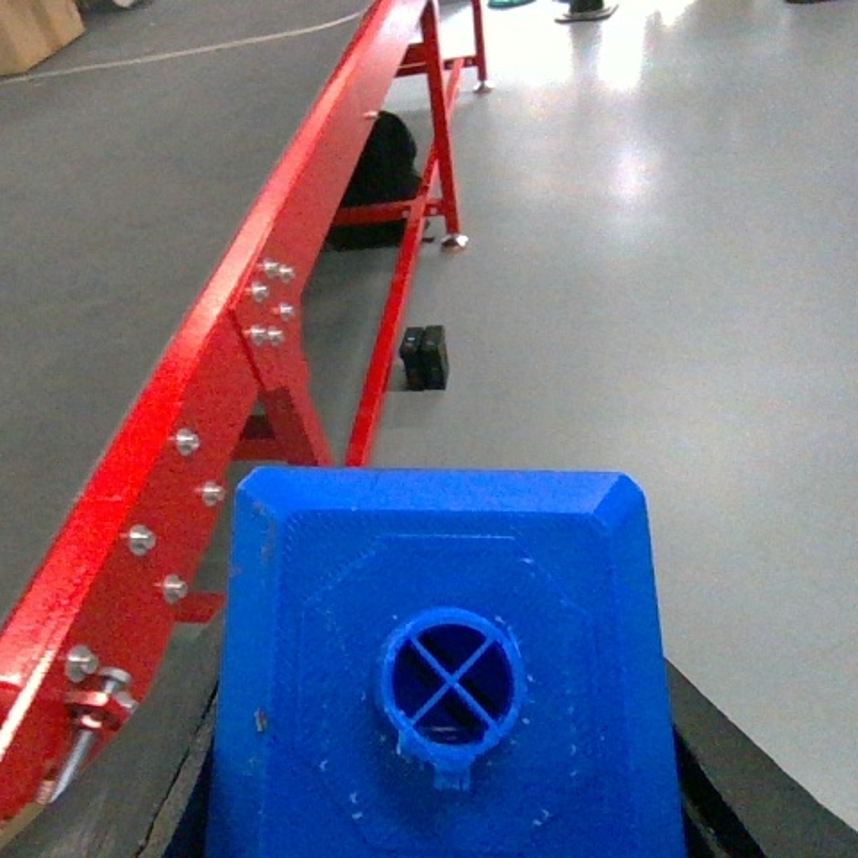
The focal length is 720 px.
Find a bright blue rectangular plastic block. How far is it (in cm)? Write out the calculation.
Position in the image: (442, 664)
Edges: (224, 663), (662, 663)
Apparent size = 662 − 224 = 438 px
Actual size ≈ 4.2 cm
Distance from the camera = focal length × actual size ÷ apparent size = 720 × 4.2 ÷ 438 = 6.9 cm
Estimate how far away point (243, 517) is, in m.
0.073
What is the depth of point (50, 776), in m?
0.373
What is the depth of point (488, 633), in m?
0.066
